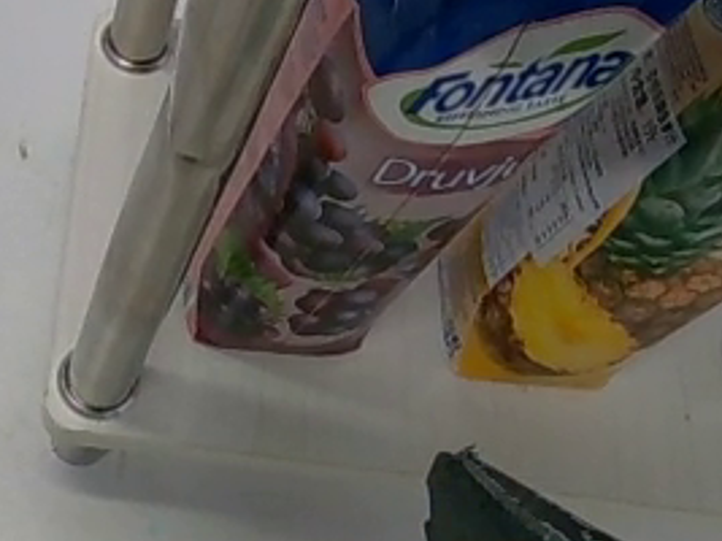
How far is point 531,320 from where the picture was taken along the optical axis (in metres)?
0.403

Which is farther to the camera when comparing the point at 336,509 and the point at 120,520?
the point at 336,509

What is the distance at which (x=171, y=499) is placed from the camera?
44.2cm

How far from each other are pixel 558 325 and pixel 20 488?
22.2 centimetres

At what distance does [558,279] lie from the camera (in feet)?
1.252

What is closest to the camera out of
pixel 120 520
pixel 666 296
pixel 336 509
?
pixel 666 296

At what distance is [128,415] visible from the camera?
384mm

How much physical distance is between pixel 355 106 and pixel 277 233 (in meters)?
0.072

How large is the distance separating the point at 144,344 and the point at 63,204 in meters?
0.173

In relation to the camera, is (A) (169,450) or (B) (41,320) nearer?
(A) (169,450)

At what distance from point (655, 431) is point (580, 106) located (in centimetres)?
22.9

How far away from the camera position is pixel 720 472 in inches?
18.28

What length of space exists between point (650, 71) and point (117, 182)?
210 millimetres

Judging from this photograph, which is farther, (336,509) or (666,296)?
(336,509)

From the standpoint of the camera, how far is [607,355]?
16.27 inches

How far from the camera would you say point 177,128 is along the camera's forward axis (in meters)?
0.229

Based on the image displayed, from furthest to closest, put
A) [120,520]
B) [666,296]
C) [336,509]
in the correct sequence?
[336,509]
[120,520]
[666,296]

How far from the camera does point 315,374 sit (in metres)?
0.419

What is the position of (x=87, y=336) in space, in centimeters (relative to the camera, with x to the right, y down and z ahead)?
(-9.0, 2.2, 34.2)

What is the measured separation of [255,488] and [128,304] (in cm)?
17.2

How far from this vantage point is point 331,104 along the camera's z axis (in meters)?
0.281

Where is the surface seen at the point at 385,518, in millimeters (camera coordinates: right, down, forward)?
(10, 110, 473)

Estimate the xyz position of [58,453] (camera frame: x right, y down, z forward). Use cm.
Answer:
(-12.8, 7.7, 43.1)
